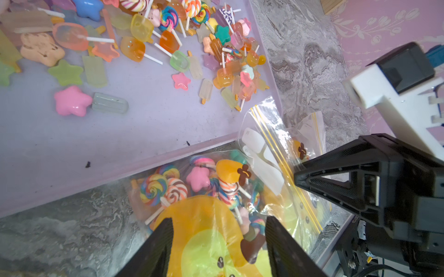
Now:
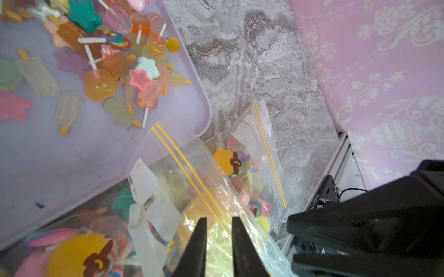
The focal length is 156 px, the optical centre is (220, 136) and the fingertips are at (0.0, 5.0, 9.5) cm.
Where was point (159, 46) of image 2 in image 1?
[255, 59]
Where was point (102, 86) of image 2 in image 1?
[227, 78]
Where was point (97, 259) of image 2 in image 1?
[243, 171]
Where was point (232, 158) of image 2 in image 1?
[300, 146]
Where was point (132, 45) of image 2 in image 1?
[242, 56]
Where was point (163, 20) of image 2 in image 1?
[257, 43]
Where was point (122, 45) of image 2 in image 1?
[240, 55]
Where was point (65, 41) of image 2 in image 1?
[211, 49]
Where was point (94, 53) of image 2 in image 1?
[224, 58]
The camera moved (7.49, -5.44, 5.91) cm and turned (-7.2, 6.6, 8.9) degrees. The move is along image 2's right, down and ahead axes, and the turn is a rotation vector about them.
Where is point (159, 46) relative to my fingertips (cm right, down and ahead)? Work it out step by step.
In image 1: (255, 59)
Lens distortion: small
Without the rotation = (255, 59) rotated by (7.2, -6.6, -8.9) degrees = (224, 31)
Parallax in x = 224 − 159 = 65 px
Pixels from centre = 224 − 220 = 4 px
Depth = (focal length × move right − pixels from centre × move ahead) ÷ parallax = (156 × 7.49 − 4 × 5.91) ÷ 65 = (1168.44 − 23.64) ÷ 65 = 1144.8 ÷ 65 = 17.6 cm
Right of the camera ≈ -6.9 cm
Down from the camera ≈ -9.4 cm
From the fingertips = (right, down, depth) − fingertips = (-6.9, -9.4, 17.6) − (0.0, 5.0, 9.5) = (-6.9, -14.4, 8.1) cm
Would closing now pinch that exact spot? no
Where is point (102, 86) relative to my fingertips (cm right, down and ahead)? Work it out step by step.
In image 1: (227, 78)
Lens distortion: small
Without the rotation = (227, 78) rotated by (7.2, -6.6, -8.9) degrees = (198, 55)
Parallax in x = 198 − 102 = 96 px
Pixels from centre = 198 − 220 = -22 px
Depth = (focal length × move right − pixels from centre × move ahead) ÷ parallax = (156 × 7.49 − (-22) × 5.91) ÷ 96 = (1168.44 − (-130.02)) ÷ 96 = 1298.46 ÷ 96 = 13.5 cm
Right of the camera ≈ -10.2 cm
Down from the camera ≈ -4.0 cm
From the fingertips = (right, down, depth) − fingertips = (-10.2, -4.0, 13.5) − (0.0, 5.0, 9.5) = (-10.2, -9.0, 4.0) cm
Would closing now pinch that exact spot? no
